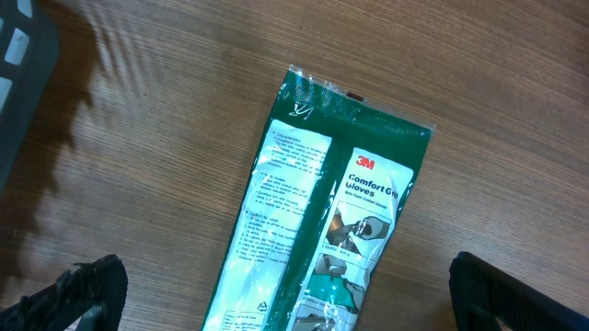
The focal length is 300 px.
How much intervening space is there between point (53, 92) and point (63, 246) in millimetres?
123

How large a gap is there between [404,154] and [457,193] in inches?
2.83

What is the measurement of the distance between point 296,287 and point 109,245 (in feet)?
0.515

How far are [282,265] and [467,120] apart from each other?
0.709 feet

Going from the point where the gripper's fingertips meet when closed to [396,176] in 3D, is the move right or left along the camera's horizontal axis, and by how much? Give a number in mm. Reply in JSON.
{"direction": "right", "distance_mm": 88}

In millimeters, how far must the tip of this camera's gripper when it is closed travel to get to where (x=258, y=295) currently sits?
168

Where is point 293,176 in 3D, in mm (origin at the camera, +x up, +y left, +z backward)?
(-9, 1, -244)

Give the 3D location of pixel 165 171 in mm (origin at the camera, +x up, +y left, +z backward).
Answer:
(-4, 107, -245)

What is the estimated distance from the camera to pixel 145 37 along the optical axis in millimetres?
241

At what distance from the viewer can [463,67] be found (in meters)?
0.277

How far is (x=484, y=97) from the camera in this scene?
280 millimetres

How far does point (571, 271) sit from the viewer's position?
0.298m

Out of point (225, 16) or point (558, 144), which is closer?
point (225, 16)

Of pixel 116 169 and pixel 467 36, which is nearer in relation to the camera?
pixel 116 169

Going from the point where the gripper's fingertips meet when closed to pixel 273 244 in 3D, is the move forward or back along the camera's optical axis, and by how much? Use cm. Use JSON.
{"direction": "forward", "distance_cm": 15.0}

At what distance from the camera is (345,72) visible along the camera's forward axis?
263 mm

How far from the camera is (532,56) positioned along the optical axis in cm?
28.6

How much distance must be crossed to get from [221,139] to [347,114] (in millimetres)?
108

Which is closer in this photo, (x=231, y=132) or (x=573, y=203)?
(x=231, y=132)

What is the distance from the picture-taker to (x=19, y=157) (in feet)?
0.757

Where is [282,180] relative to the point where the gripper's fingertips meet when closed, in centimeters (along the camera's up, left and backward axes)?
(2.2, 0.9, -14.8)

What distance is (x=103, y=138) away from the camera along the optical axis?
23.8 centimetres

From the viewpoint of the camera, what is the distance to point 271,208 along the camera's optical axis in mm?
243

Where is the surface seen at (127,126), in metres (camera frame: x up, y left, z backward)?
(0.032, 0.136, -0.241)

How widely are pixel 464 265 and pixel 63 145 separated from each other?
0.280m
